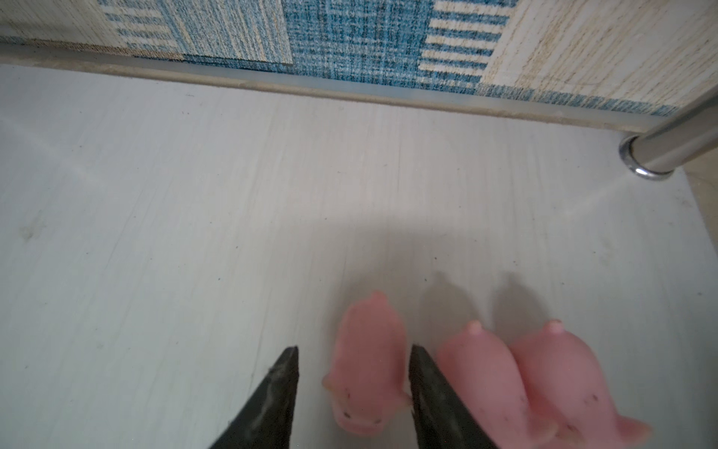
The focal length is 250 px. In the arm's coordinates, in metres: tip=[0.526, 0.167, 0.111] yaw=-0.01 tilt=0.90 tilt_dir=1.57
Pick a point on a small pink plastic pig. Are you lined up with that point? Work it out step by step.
Small pink plastic pig: pixel (569, 396)
Going straight down, the gripper lands at: (352, 362)
Offset right in the image ≈ 0.083 m
Offset up in the image ≈ -0.010 m
Image right, in the arm's axes = (cos(yaw), sin(yaw)) = (cos(-0.01), sin(-0.01)) = (1.000, -0.010)
Image up, in the arm's axes = (-sin(yaw), cos(yaw)) = (0.010, 1.000)
Move = offset right * image right + offset up * image up = 0.083 * (1.000, -0.010) + (-0.010) * (0.010, 1.000) = (0.083, -0.011) m
New position = tip + move = (0.526, 0.167) + (0.083, -0.011) = (0.609, 0.156) m
Length of the move = sqrt(0.083^2 + (-0.011)^2) = 0.084 m
Lined up (within 0.02 m)? 0.084 >= 0.02, so no
